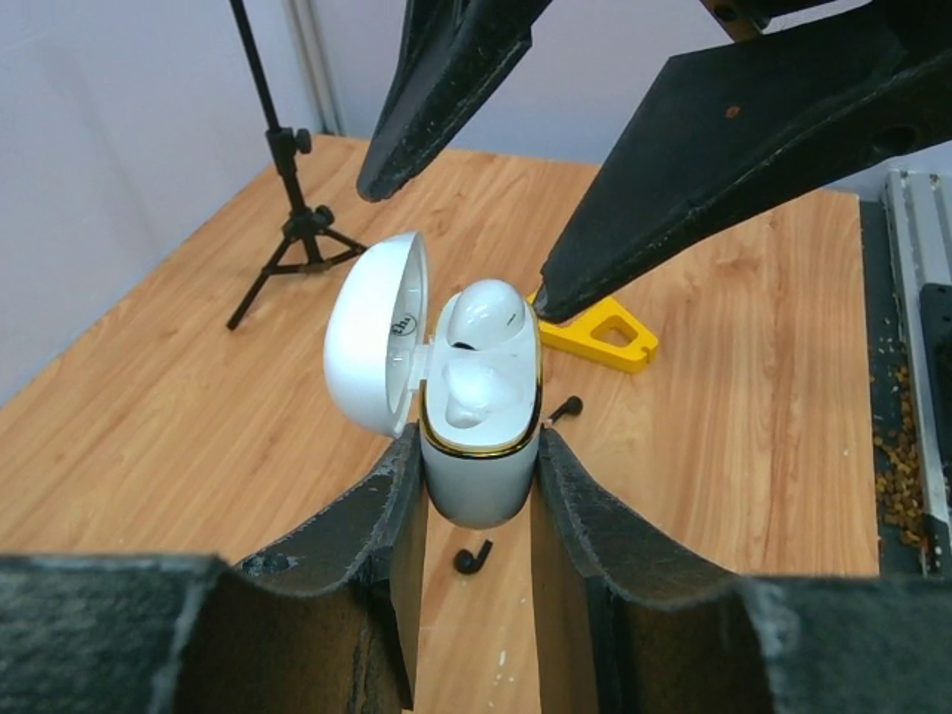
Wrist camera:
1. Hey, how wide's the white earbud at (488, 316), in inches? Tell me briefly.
Edge to edge, the white earbud at (488, 316) spans 0.6 inches.
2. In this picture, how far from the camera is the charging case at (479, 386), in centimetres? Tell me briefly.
The distance between the lens and the charging case at (479, 386) is 11.8 centimetres.
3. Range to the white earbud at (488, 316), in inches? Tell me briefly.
The distance between the lens and the white earbud at (488, 316) is 5.1 inches.
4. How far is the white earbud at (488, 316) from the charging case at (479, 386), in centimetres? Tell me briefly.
The white earbud at (488, 316) and the charging case at (479, 386) are 1.8 centimetres apart.
